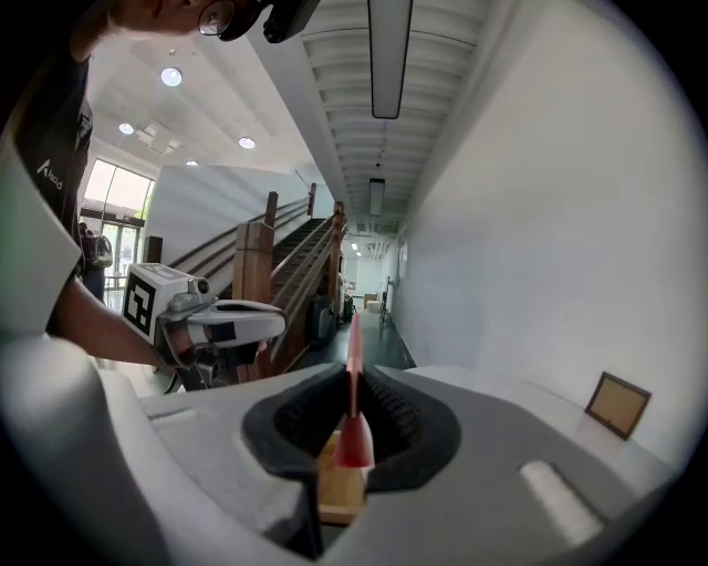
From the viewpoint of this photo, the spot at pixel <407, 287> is 2.86 meters away.
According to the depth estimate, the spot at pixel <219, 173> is 1.81 meters from the camera.
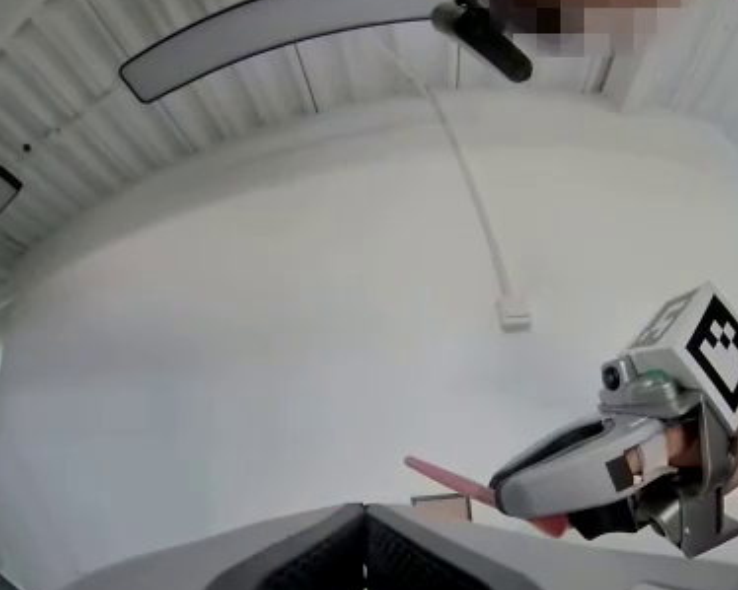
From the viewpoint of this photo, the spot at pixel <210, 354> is 0.98 meters away.
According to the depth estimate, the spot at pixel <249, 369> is 0.92 meters from the camera.
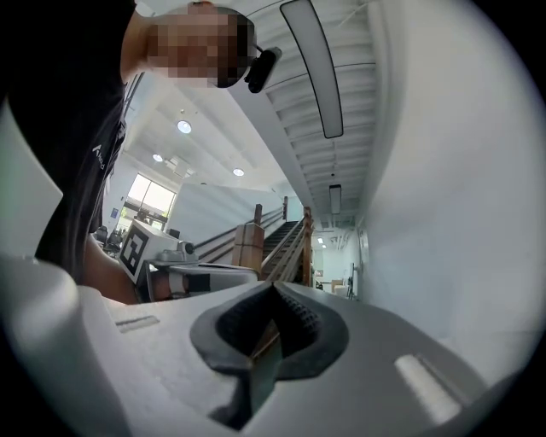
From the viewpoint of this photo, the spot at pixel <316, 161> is 2.06 meters away.
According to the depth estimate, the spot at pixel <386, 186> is 1.29 meters from the camera.
